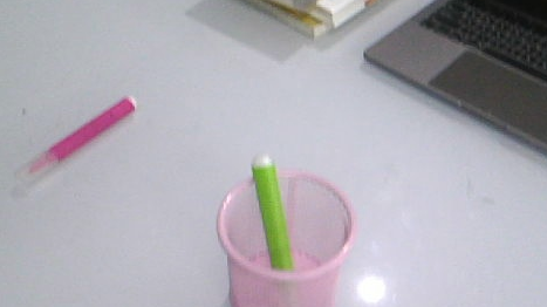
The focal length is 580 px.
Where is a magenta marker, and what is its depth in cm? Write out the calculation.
Pixel: (114, 114)
Edges: (22, 177), (133, 99)
Size in the image = √((133 - 22)² + (177 - 99)²) = 136 px
True size ≈ 12.3 cm
Distance = focal length · true size / size in the image = 580 · 12.3 / 136 = 52.5 cm
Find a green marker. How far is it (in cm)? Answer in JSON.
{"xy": [265, 171], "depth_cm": 36.4}
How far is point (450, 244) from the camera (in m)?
0.484
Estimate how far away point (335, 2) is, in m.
0.634
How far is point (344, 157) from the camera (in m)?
0.540
